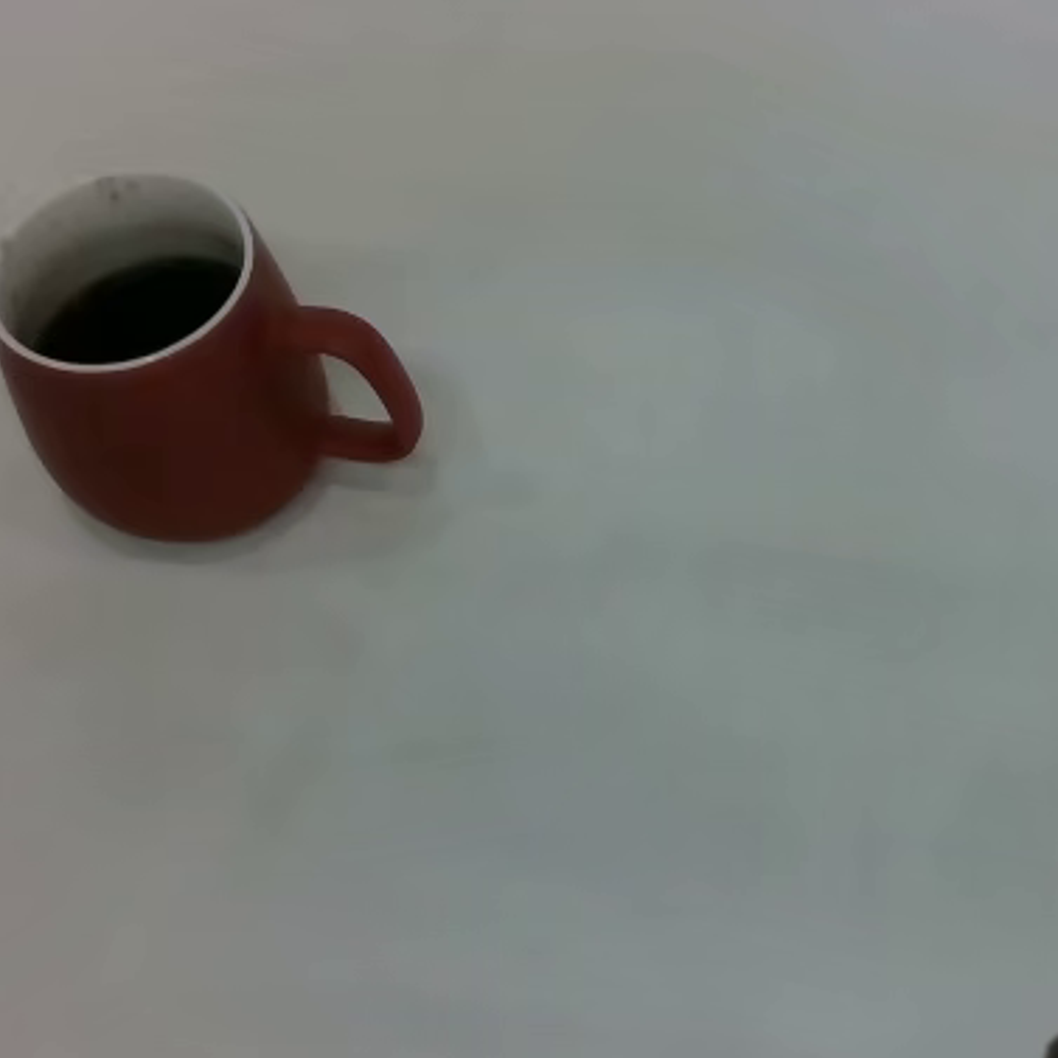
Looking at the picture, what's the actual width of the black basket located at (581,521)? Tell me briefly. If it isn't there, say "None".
None
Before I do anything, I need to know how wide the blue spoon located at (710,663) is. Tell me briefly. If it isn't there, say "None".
None
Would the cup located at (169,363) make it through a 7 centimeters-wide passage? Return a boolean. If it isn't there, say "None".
False
